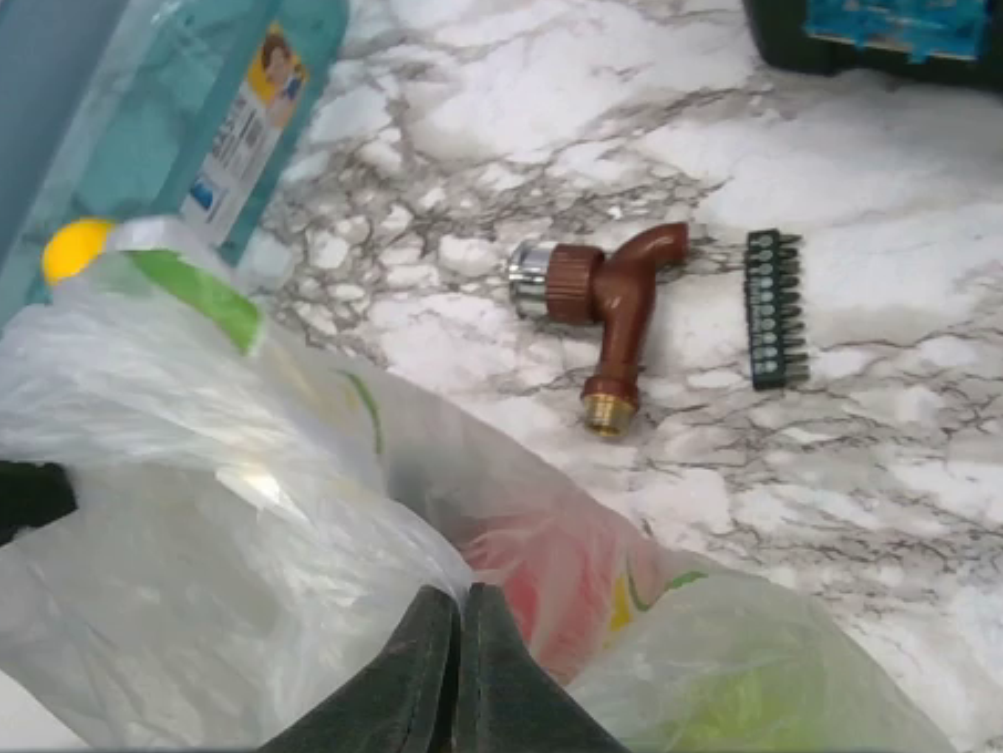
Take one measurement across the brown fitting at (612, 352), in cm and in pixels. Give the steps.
Physical size ≈ 8.5 cm
Opposite edges: (598, 252), (624, 429)
Apparent size = √((624 - 598)² + (429 - 252)²) = 179 px
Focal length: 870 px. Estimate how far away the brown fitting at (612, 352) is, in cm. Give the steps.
Distance from the camera = focal length × physical size / apparent size = 870 × 8.5 / 179 = 41.3 cm
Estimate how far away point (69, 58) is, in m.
0.64
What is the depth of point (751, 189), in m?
0.42
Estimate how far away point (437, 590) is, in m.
0.15
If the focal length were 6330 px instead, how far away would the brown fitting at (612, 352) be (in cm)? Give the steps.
Distance from the camera = focal length × physical size / apparent size = 6330 × 8.5 / 179 = 300.6 cm
